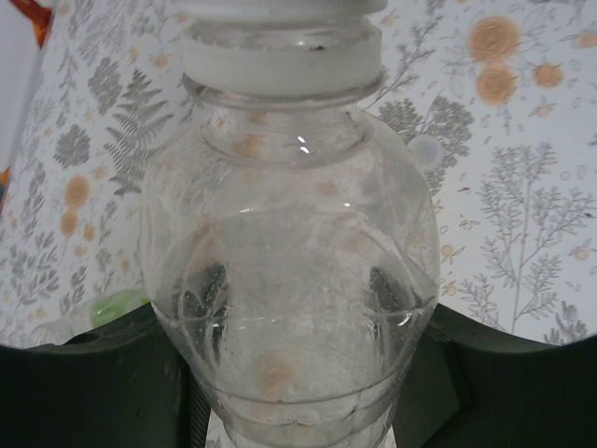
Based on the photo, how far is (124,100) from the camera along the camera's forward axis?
1.465 ft

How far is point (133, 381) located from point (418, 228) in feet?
0.971

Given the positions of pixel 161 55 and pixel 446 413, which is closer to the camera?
pixel 446 413

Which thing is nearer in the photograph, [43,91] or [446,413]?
[446,413]

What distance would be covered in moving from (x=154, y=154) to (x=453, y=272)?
0.342 metres

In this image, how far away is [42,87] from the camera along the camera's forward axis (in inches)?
19.64

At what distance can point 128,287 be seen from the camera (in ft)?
1.380

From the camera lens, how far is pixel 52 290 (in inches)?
18.10

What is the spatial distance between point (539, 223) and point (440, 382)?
277mm

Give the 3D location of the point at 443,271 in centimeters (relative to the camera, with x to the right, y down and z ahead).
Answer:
(12.7, 4.0, 31.1)

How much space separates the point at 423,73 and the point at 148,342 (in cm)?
33.5

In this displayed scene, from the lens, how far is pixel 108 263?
17.04 inches

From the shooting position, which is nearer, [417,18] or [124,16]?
[417,18]

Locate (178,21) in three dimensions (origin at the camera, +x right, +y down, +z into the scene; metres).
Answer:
(-0.138, -0.240, 0.429)

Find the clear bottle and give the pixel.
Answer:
(289, 270)

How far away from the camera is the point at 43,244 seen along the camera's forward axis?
47.2 centimetres

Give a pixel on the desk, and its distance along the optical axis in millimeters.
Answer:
[522, 214], 295 millimeters

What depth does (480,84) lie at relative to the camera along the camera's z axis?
0.314 meters

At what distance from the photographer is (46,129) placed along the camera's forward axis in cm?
48.9
